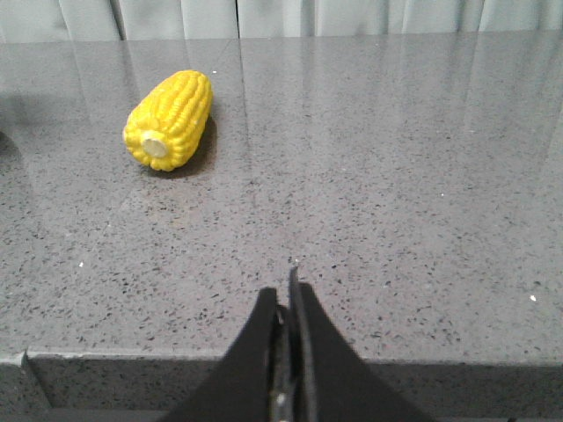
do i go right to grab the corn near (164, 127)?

No.

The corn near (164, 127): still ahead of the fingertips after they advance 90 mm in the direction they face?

Yes.

